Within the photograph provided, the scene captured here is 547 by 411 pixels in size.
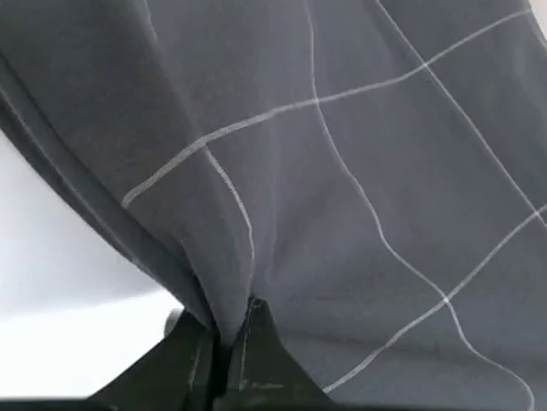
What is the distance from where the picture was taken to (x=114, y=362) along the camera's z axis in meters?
0.40

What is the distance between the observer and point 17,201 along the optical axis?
35.2cm

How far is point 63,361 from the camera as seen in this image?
375 mm

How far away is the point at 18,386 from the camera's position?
1.167 ft

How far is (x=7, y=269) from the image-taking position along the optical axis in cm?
34.8

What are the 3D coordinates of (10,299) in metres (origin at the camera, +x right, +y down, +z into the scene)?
(-0.172, 0.061, 0.350)

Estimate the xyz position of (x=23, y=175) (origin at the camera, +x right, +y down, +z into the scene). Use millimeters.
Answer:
(-162, -20, 353)

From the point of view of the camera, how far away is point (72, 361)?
380 mm

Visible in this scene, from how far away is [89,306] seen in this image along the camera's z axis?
0.39 meters

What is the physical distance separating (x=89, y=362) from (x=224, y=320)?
30.1 centimetres

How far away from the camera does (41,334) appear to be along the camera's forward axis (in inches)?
14.35

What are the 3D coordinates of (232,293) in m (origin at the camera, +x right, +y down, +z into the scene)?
(-0.010, 0.021, 0.131)

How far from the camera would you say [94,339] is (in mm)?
390

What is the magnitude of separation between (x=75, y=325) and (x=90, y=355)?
1.03 inches
